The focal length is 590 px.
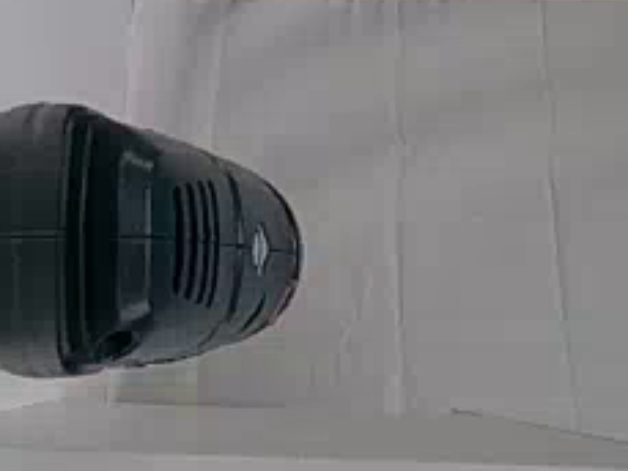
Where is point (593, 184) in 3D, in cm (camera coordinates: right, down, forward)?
(40.0, -7.3, 95.1)

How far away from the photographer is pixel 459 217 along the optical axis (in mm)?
909

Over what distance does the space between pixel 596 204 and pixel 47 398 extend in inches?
31.66

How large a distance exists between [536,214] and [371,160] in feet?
0.814

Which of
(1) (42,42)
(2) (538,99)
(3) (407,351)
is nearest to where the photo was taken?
(1) (42,42)

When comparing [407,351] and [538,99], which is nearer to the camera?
[407,351]

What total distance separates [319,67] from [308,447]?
29.11 inches

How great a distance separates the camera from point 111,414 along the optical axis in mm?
399

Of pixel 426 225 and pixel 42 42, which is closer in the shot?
pixel 42 42

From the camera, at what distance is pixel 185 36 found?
0.912 metres

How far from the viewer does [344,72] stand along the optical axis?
938 mm

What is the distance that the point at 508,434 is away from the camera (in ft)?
1.284

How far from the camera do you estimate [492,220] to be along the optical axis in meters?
0.915

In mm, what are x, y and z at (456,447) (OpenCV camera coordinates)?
(70, 107, 311)

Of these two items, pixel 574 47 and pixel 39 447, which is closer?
pixel 39 447

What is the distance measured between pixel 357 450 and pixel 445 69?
78.6 cm

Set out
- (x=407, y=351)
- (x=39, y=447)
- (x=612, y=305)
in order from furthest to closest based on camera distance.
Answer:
(x=612, y=305) → (x=407, y=351) → (x=39, y=447)

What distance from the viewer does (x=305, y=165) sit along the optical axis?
89.2cm

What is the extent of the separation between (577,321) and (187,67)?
0.674 m

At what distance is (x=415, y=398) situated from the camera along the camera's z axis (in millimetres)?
838

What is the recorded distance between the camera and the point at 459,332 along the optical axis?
2.851 ft

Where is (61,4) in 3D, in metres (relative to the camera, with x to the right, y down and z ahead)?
(-0.246, -0.228, 0.548)

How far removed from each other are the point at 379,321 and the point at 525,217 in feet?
0.870
